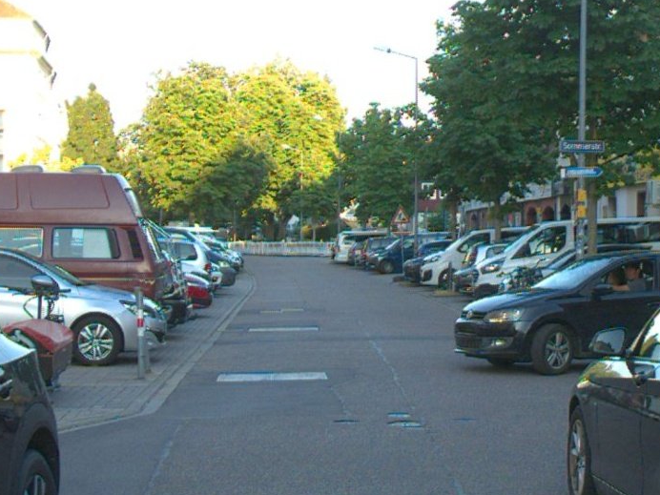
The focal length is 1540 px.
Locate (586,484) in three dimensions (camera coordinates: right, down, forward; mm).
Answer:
(1534, 1354, 9161)

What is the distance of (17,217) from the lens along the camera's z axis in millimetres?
22405

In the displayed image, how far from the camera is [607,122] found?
3170 centimetres

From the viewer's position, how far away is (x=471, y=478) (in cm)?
1008

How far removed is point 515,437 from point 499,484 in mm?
2294

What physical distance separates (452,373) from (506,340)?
0.75 meters

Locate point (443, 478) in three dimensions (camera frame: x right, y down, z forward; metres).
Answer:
(0.75, 1.46, 10.16)

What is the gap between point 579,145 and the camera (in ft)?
91.9

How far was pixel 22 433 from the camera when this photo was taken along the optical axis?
6.02 metres

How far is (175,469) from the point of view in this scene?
1056 cm

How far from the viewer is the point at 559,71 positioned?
29.7 m

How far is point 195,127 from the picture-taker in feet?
257

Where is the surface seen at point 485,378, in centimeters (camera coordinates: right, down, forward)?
(177, 142, 1742)

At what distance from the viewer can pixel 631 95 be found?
99.6 ft
